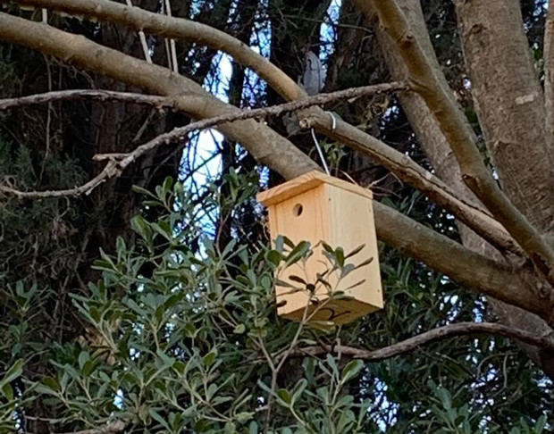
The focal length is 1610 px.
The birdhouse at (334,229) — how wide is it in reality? 0.16 metres
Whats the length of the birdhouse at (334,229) 0.24 metres
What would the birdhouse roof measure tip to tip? 0.17 metres
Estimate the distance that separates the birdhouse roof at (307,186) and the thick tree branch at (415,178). 0.19 metres
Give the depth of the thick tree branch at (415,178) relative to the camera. 2.39 metres
